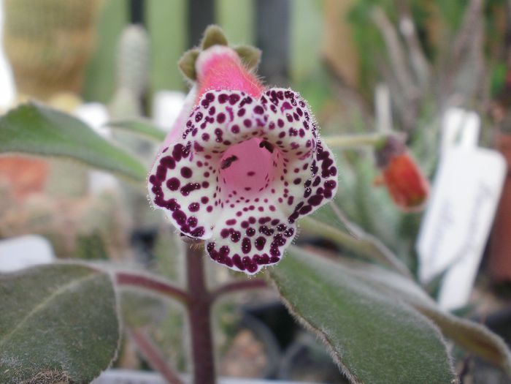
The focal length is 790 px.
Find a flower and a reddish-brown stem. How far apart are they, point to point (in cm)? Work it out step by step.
Flower: pixel (243, 165), depth: about 11.3 cm
Reddish-brown stem: pixel (151, 284), depth: about 14.3 cm
Gap in the image plane: about 2.7 cm
Depth gap = 14.3 - 11.3 = 3.0 cm
Total distance = sqrt(gap in the image plane^2 + depth gap^2) = sqrt(2.7^2 + 3.0^2) = 4.0 cm
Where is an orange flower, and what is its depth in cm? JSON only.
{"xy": [401, 176], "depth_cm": 16.5}
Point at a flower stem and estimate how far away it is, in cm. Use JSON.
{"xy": [199, 319], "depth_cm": 14.9}
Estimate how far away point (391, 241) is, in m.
0.221
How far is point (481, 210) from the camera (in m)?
0.181
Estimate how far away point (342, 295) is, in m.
0.125
